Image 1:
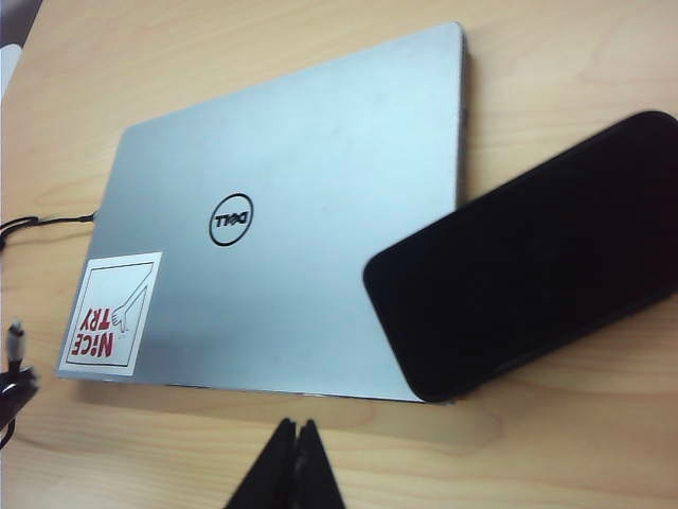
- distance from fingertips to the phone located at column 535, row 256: 0.16m.
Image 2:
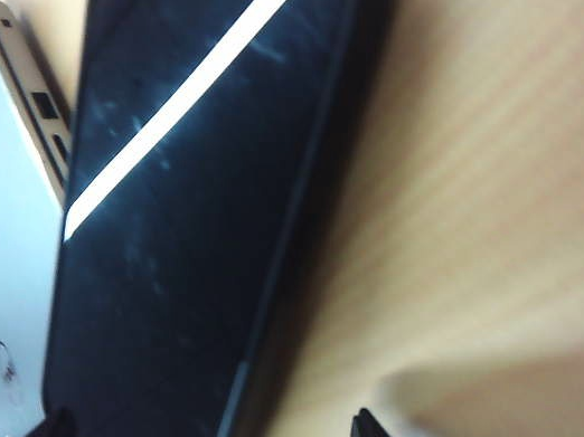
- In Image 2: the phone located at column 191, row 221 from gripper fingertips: 0.04m.
